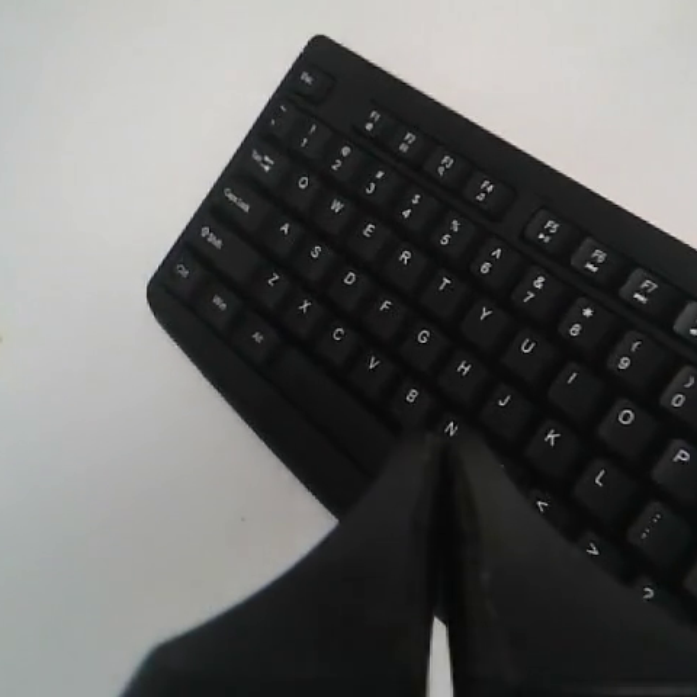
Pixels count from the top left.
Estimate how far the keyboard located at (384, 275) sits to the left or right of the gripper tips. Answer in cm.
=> 1.8 centimetres to the left
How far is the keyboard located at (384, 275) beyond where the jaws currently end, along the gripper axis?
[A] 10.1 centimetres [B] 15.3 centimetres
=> B
